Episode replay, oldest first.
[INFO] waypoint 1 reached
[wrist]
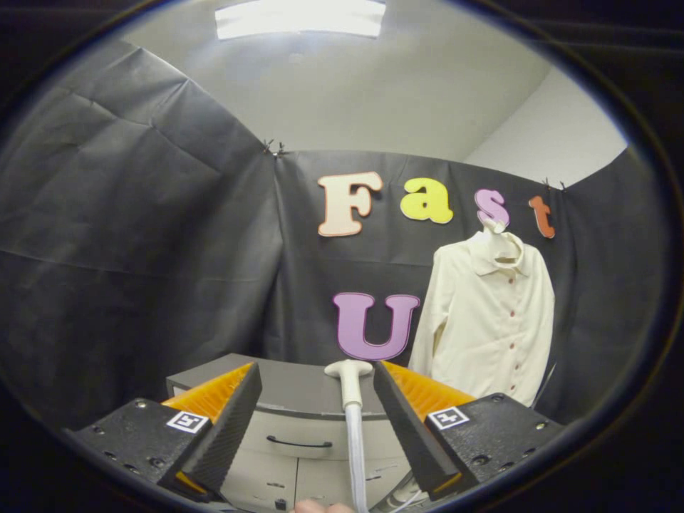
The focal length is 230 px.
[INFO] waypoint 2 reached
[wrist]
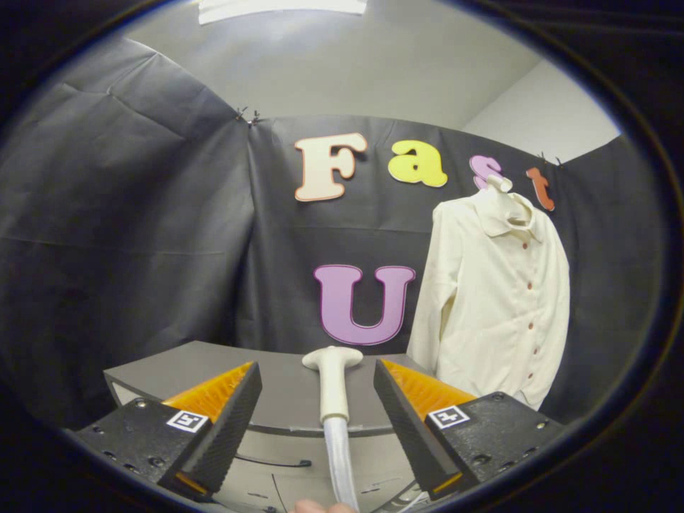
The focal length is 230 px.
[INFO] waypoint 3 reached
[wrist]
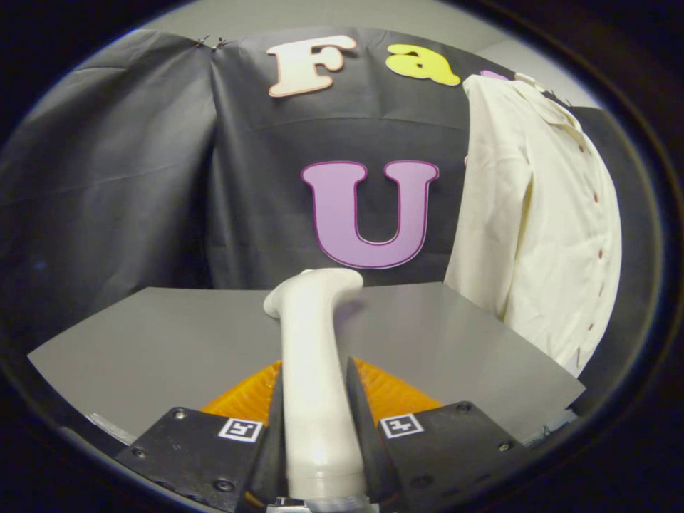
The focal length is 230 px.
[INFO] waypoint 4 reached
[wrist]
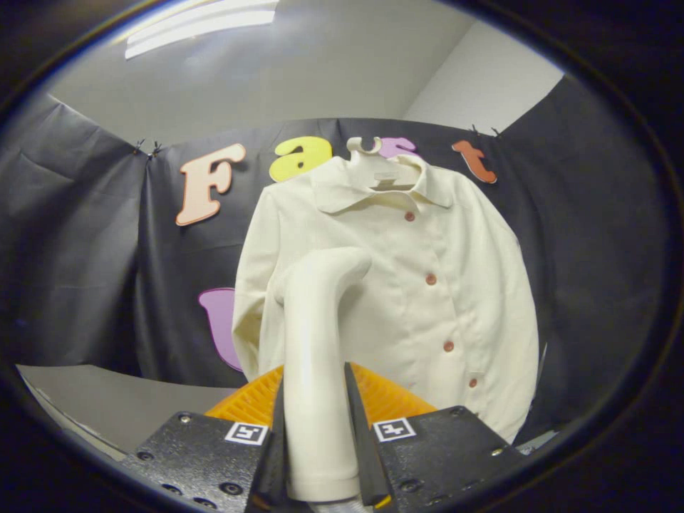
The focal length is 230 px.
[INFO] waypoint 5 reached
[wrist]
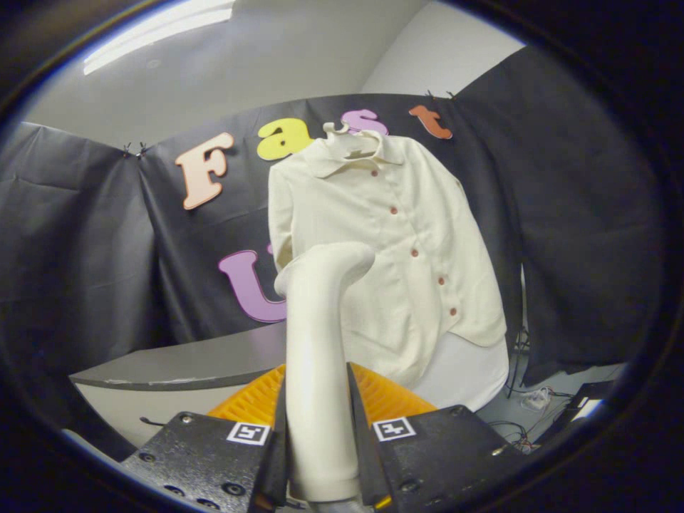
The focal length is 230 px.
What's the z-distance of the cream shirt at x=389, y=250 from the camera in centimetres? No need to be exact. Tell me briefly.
42 cm or so.
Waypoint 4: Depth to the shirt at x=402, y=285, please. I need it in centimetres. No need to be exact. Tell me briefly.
Looks like 27 cm.
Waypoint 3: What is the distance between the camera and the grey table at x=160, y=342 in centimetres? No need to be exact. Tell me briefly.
Roughly 15 cm.
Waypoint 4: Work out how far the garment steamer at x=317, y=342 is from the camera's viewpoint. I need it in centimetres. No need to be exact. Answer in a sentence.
It's about 11 cm away.
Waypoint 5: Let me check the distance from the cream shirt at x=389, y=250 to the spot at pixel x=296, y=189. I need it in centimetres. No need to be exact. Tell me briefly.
Roughly 22 cm.
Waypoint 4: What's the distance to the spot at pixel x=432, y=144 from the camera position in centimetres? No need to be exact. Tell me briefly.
84 cm, roughly.
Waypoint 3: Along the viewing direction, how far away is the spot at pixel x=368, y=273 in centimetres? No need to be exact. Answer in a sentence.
That's 58 cm.
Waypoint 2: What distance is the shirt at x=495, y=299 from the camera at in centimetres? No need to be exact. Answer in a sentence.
It's about 37 cm away.
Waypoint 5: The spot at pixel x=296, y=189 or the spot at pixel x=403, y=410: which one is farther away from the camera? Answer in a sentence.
It's the spot at pixel x=296, y=189.
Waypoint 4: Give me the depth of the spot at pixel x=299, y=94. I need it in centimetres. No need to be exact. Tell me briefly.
160 cm or so.
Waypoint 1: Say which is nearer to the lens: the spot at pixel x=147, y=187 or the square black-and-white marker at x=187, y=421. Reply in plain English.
The square black-and-white marker at x=187, y=421, by the look of it.
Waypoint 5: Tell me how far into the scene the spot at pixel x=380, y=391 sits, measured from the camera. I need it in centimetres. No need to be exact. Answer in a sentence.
The camera is 10 cm from the spot at pixel x=380, y=391.
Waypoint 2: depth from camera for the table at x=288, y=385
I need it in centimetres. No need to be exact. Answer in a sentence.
The table at x=288, y=385 sits about 28 cm away.
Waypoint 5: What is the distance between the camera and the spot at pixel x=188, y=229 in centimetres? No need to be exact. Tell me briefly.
70 cm, roughly.
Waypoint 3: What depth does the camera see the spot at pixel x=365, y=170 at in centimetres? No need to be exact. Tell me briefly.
Close to 50 cm.
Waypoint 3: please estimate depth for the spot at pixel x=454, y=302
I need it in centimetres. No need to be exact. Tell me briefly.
25 cm.
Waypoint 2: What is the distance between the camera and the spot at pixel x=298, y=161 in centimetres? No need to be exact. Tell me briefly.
Approximately 78 cm.
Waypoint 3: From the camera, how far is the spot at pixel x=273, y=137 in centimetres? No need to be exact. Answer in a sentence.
Its depth is about 49 cm.
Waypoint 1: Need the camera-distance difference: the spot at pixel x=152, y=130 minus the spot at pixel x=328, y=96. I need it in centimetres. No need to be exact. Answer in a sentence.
That's about -131 cm.
